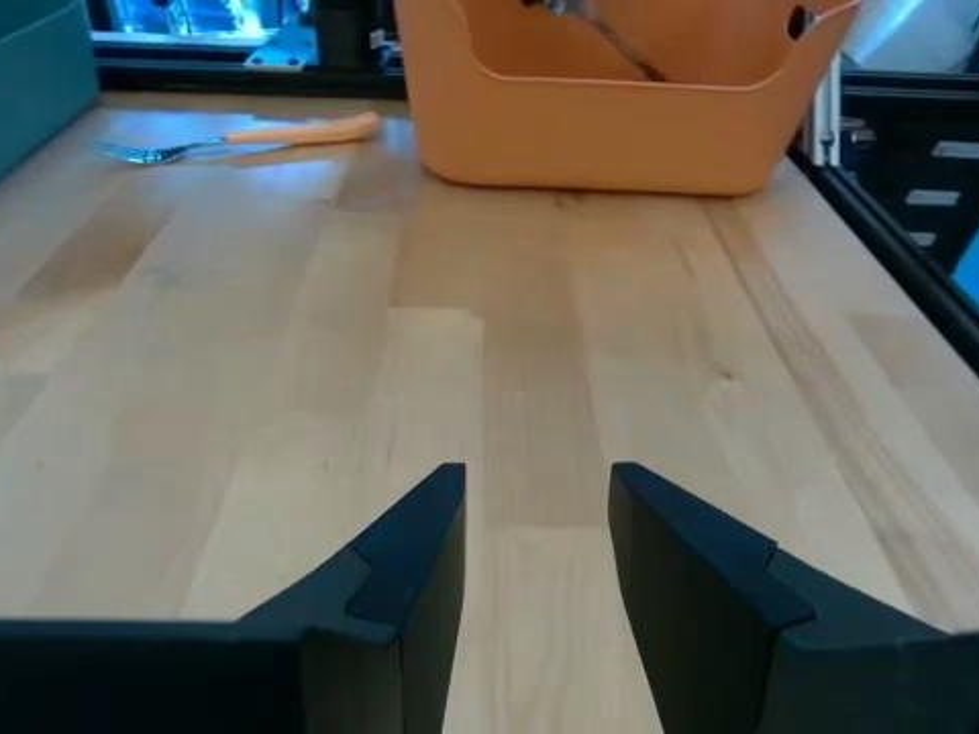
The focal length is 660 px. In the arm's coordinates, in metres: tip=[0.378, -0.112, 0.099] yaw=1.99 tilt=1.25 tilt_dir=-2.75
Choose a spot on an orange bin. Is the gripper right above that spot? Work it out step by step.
Orange bin: pixel (592, 123)
Where the gripper would land: below the image
Gap right in the image ≈ 0.063 m
Gap up in the image ≈ 0.325 m
Image right, in the arm's axes = (cos(yaw), sin(yaw)) = (cos(1.99), sin(1.99)) = (-0.407, 0.913)
Image up, in the arm's axes = (-sin(yaw), cos(yaw)) = (-0.913, -0.407)
Move = gap right · image right + gap up · image up = 0.063 · (-0.407, 0.913) + 0.325 · (-0.913, -0.407) = (-0.322, -0.075) m
Goal = tip + move = (0.378, -0.112) + (-0.322, -0.075) = (0.056, -0.187) m
Length of the move = √((-0.322)² + (-0.075)²) = 0.331 m
Lined up (within 0.02 m)? 0.331 ≥ 0.02, so no
